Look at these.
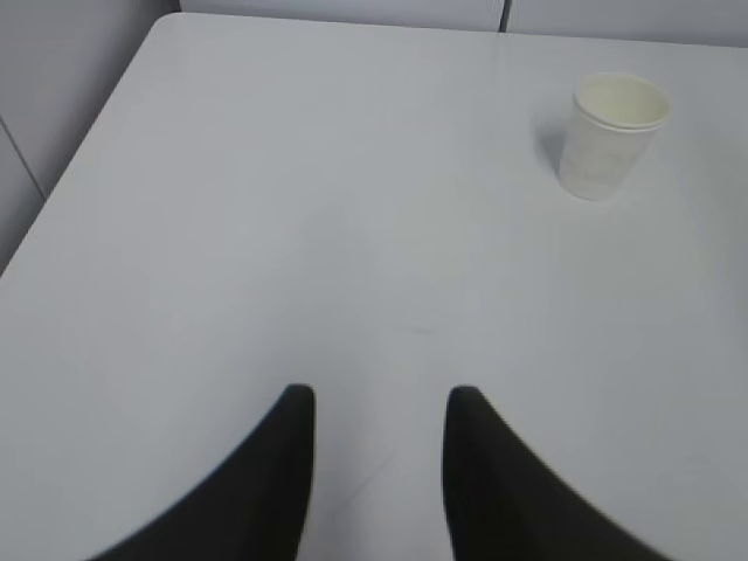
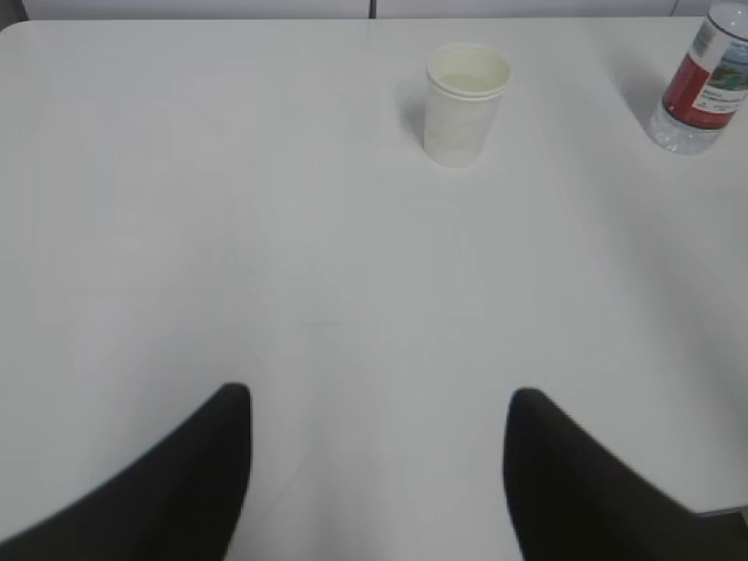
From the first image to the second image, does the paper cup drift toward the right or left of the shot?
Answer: Left.
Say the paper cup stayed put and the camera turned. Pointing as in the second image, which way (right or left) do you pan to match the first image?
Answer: Left.
